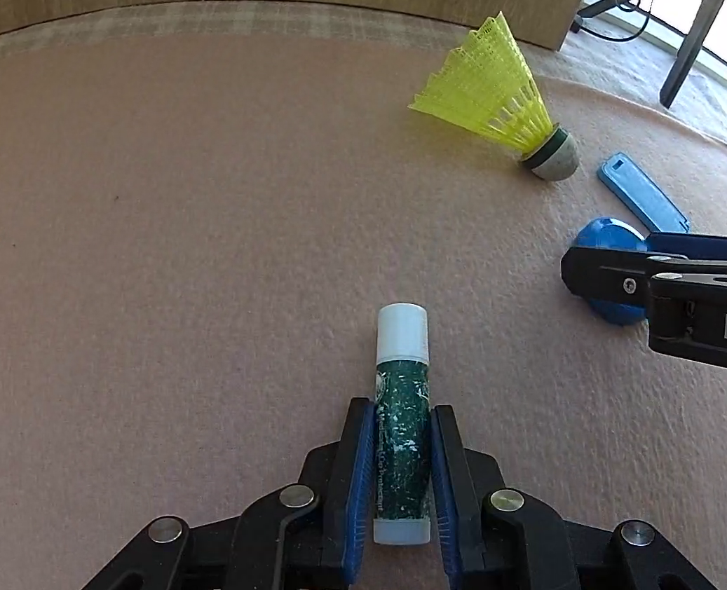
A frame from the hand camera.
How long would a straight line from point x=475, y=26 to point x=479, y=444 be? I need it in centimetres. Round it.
27 centimetres
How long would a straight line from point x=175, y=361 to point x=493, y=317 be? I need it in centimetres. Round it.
11 centimetres
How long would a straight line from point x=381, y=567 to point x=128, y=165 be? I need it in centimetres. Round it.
17 centimetres
